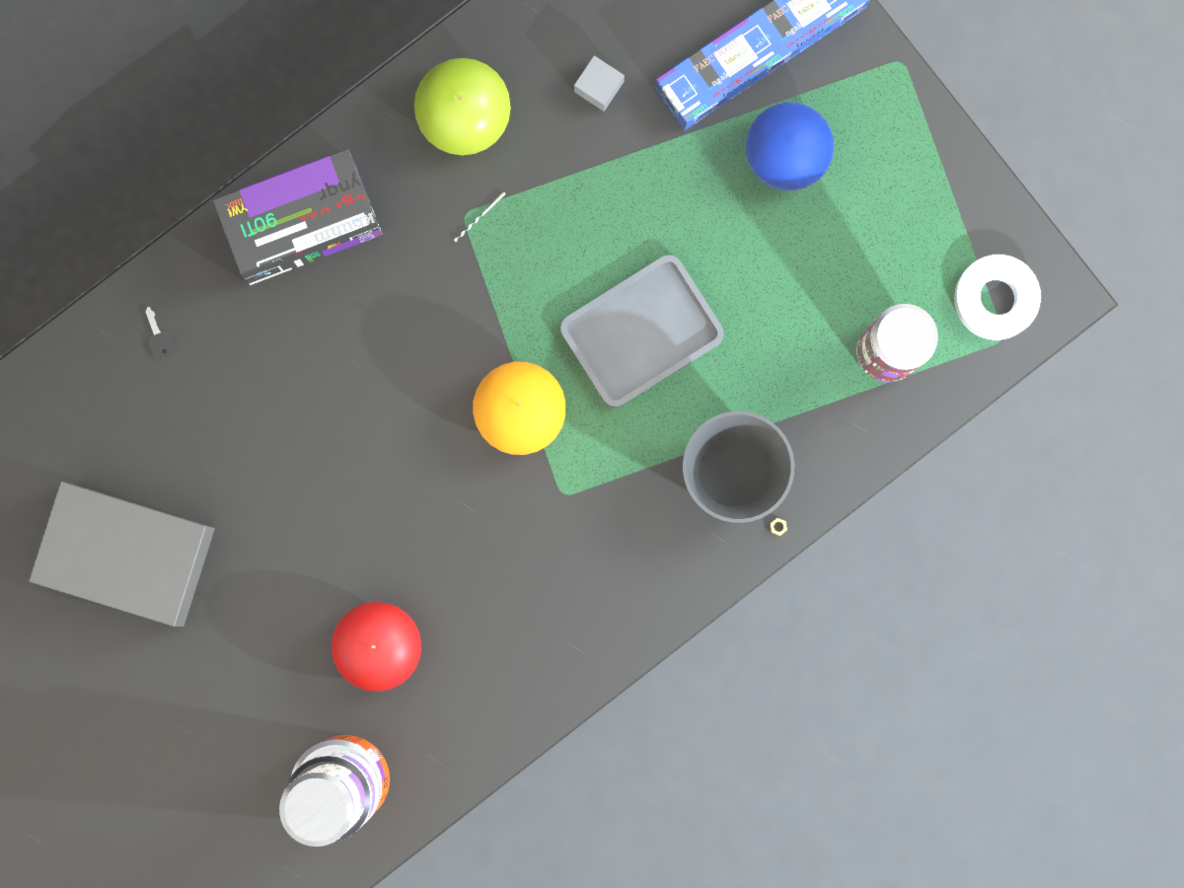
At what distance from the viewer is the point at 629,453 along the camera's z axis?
2506mm

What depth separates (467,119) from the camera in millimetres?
2451

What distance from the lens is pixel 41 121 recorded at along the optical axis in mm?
2471

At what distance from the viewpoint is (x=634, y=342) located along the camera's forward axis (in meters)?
2.508

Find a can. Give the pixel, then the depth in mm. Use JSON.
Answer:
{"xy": [322, 805], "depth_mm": 2122}

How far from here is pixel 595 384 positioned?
2.497 meters

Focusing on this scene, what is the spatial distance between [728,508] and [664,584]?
8.6cm

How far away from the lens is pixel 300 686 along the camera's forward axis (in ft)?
8.176

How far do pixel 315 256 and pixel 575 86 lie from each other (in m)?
0.262

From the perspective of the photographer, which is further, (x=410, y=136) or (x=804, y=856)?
(x=804, y=856)

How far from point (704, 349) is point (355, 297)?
300 millimetres

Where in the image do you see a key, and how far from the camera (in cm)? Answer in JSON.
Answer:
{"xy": [159, 338], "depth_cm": 250.5}

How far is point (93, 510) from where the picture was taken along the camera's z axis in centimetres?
243.8

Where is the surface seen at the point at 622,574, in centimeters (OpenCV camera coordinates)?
(2.5, 11.0, 250.0)

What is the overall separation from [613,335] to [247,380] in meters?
0.312

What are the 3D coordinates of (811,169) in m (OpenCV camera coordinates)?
(0.182, -0.228, 2.460)

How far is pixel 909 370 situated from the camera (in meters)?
2.397

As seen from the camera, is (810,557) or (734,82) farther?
(810,557)
